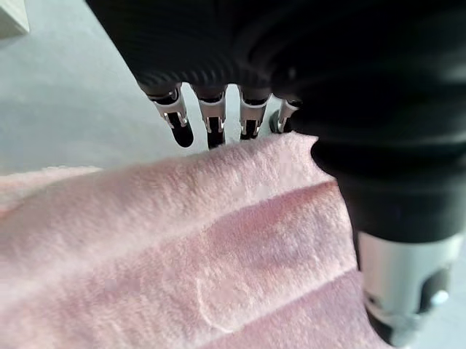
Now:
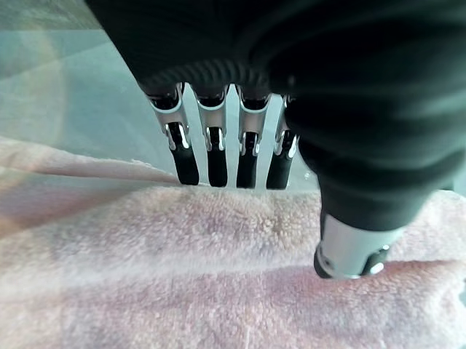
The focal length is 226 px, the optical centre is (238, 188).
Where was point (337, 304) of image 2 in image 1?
[269, 235]
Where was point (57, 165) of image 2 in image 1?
out of view
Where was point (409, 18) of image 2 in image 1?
on the gripper
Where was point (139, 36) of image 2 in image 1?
on the gripper
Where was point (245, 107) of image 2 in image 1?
on the gripper
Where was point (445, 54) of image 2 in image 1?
on the gripper
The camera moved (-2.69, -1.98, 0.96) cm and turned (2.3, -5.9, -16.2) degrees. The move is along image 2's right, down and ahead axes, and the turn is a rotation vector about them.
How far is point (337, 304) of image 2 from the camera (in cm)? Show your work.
Same point in image 1: (269, 235)
Lens distortion: small
Corrected for the turn = (269, 235) rotated by (-2.3, 5.9, 16.2) degrees = (277, 256)
Parallax in x = 277 − 337 = -60 px
Pixels from centre = 277 − 238 = 39 px
Depth = (focal length × move right − pixels from centre × move ahead) ÷ parallax = (226 × (-2.69) − 39 × 0.96) ÷ (-60) = (-607.94 − 37.44) ÷ (-60) = -645.38 ÷ (-60) = 10.8 cm
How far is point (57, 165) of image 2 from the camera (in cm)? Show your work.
Same point in image 1: out of view, so can't triangulate
Depth ≈ 13.6 cm
